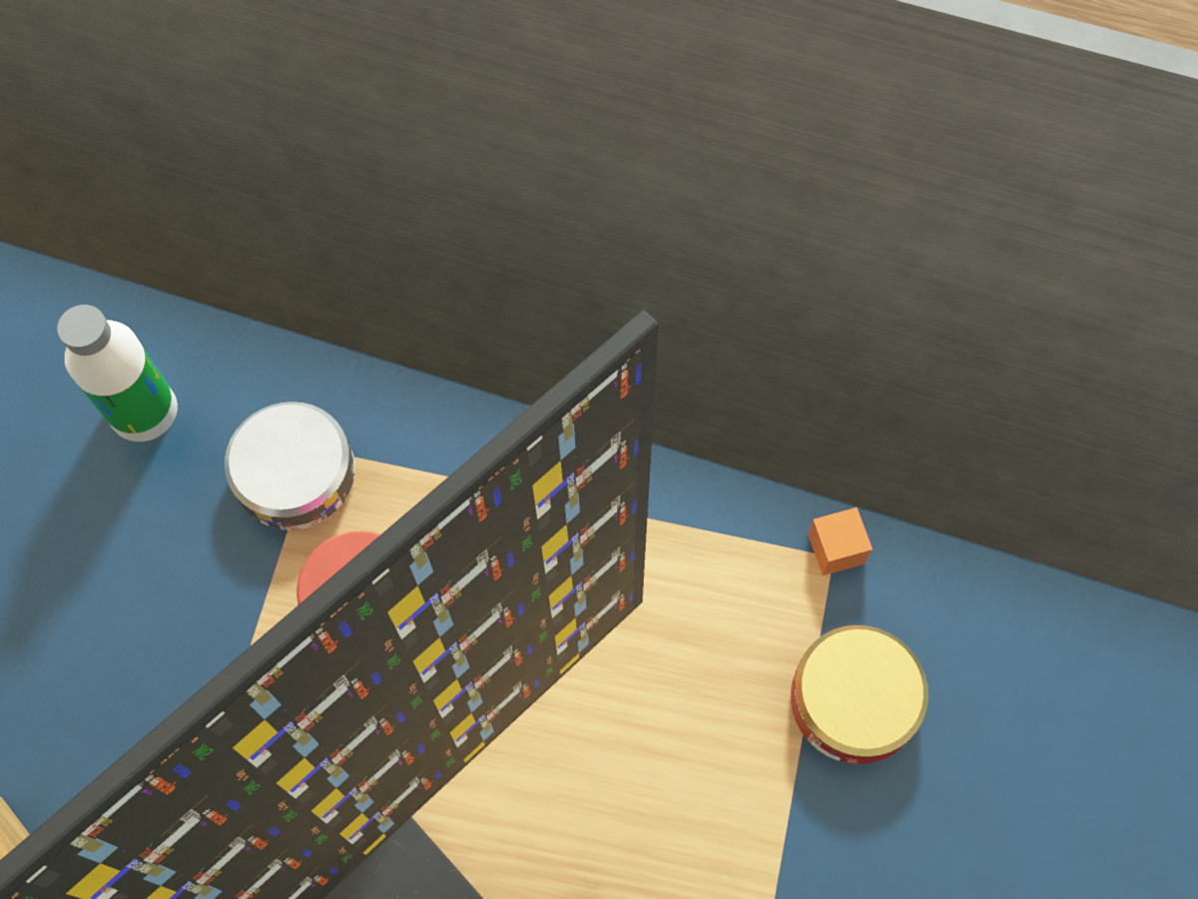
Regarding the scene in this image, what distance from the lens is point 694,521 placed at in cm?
101.2

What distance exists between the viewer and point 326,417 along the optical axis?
3.308ft

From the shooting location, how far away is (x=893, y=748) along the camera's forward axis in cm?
91.9

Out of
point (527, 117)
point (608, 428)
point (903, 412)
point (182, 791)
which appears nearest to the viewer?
point (182, 791)

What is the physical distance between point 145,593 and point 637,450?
19.54 inches

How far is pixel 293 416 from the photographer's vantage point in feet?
3.307

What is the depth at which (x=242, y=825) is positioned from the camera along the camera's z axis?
23.70 inches

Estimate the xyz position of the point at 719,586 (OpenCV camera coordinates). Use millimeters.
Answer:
(82, 93, 994)

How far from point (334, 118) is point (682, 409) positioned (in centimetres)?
50.6

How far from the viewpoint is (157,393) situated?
1.007m

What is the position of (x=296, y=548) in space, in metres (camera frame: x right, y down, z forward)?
(-0.209, 0.068, 1.008)

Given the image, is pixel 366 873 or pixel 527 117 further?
pixel 527 117

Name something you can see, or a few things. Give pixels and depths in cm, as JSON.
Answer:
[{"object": "bottle", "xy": [116, 374], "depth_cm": 95.3}, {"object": "cube", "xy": [840, 541], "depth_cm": 97.3}]

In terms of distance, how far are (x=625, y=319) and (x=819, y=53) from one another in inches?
19.08

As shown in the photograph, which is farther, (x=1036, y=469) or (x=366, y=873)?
(x=1036, y=469)

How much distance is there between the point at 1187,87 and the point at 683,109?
1.171ft

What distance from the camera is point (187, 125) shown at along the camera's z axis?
4.504ft

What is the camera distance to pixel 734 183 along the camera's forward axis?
45.52 inches
